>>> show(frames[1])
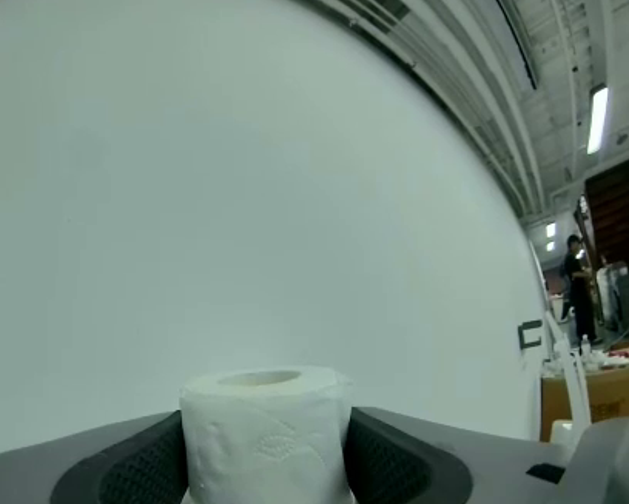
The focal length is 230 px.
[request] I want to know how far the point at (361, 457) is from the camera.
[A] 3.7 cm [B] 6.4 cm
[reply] B
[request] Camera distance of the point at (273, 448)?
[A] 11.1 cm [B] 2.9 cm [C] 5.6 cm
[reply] C
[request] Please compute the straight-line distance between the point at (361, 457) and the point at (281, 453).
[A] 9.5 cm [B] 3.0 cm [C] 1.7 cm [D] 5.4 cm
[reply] B
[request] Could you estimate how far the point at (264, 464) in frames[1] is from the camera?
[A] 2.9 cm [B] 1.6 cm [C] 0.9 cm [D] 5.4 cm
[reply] D
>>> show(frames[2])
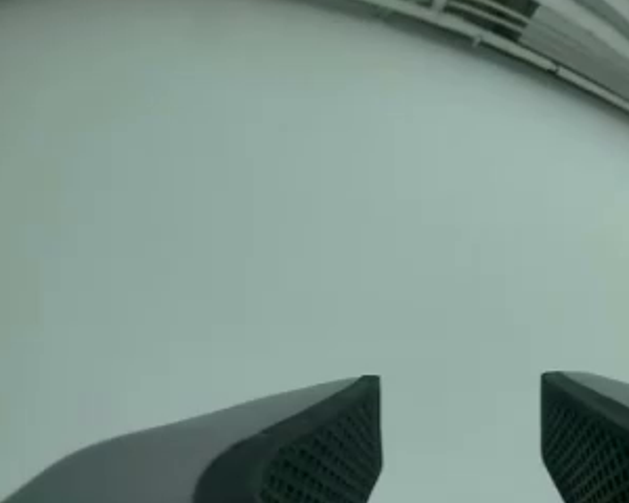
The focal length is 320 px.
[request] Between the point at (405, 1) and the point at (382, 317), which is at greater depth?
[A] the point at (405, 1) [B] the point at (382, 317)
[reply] A
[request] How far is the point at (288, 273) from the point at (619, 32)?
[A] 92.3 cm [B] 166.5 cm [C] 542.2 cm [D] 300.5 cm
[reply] B
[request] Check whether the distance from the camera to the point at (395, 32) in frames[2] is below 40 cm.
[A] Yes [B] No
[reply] B
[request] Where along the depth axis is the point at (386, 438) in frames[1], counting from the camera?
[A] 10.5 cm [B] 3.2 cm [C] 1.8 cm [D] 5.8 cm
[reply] D
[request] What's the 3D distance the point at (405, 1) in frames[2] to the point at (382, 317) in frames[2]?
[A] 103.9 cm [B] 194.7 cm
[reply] A
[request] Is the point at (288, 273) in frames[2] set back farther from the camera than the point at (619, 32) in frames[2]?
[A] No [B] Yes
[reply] A
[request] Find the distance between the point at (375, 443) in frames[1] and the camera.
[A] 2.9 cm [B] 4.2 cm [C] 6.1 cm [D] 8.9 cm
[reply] C
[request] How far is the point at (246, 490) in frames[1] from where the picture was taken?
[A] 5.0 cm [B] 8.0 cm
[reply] A
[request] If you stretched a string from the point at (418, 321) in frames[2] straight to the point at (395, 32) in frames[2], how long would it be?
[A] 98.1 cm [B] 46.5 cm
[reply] A
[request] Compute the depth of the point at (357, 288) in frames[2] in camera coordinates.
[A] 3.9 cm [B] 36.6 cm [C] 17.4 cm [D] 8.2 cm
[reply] B
